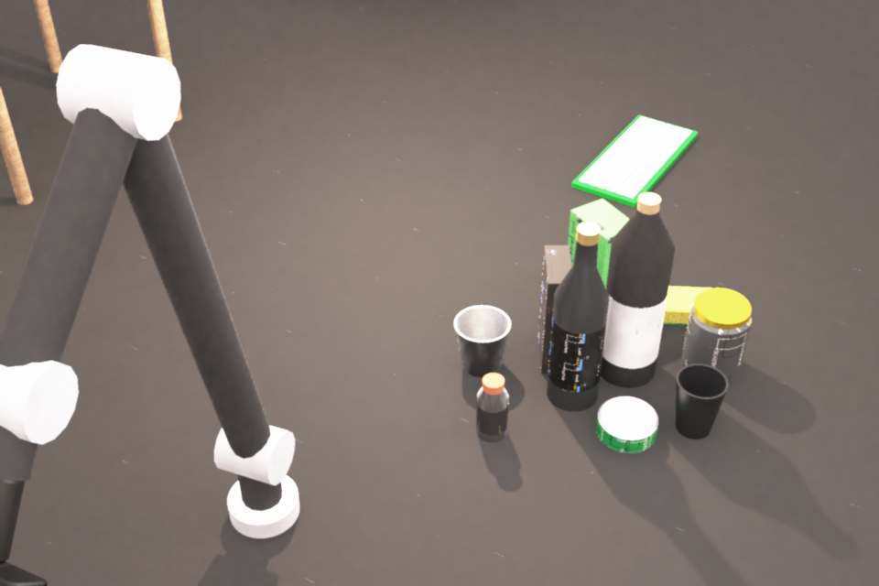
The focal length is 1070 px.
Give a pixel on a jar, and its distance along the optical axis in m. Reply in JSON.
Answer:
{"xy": [718, 330], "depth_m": 1.546}

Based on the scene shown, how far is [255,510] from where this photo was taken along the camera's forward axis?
1383 mm

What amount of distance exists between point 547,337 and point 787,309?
1.453 ft

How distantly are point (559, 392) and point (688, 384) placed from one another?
0.598ft

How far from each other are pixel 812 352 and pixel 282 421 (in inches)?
32.33

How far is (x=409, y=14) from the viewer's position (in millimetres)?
2646

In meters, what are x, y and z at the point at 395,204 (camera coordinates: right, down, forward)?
(-0.083, -0.164, 1.993)

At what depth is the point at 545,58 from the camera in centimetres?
245.6

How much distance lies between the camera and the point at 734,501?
4.713 ft

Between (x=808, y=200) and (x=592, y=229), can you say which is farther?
(x=808, y=200)

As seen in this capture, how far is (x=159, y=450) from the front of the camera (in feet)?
4.969

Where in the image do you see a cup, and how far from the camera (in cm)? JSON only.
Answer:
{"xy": [695, 408], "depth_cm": 147.8}

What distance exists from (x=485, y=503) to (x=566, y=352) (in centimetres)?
23.9

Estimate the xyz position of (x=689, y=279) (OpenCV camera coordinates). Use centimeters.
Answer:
(42.2, -2.2, 181.2)

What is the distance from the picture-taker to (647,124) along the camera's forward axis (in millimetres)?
2186

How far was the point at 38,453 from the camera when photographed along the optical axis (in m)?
1.510

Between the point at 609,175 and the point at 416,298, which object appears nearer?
the point at 416,298

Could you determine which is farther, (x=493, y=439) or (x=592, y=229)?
(x=493, y=439)

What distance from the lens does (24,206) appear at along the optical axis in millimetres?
1995
